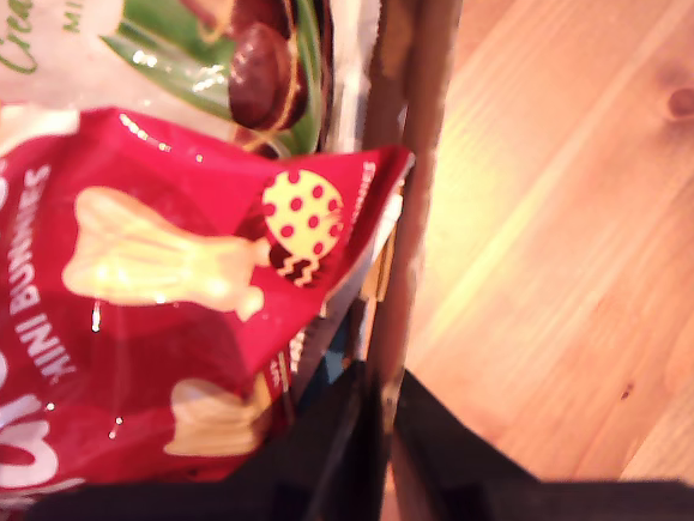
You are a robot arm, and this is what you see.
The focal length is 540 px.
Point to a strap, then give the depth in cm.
I don't see any strap in this image.
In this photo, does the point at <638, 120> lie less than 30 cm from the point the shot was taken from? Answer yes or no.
Yes
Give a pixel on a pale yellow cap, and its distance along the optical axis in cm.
I can't find the pale yellow cap in this picture.
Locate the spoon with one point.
I'd need a view that shows the spoon, and this one doesn't.
